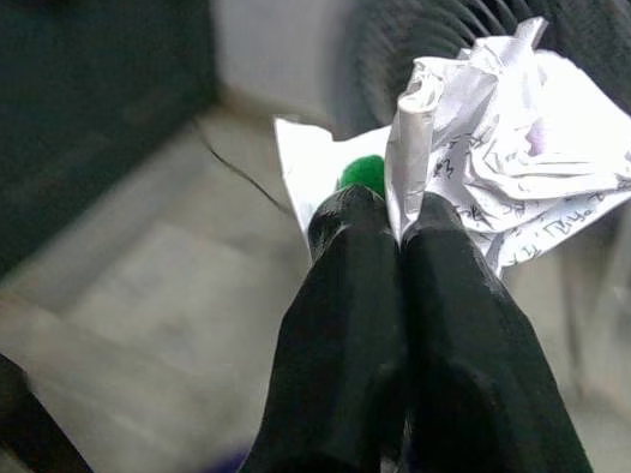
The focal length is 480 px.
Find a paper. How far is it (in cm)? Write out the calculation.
Position in the image: (504, 130)
Opposite edges: (421, 57), (511, 264)
Size in the image = √((511 − 421)² + (264 − 57)²) = 226 px
Real size ≈ 5.0 cm
Depth = focal length × real size / size in the image = 480 × 5.0 / 226 = 10.6 cm
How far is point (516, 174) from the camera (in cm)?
10.4
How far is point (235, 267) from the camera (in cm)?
101.4
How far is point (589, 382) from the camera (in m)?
0.900
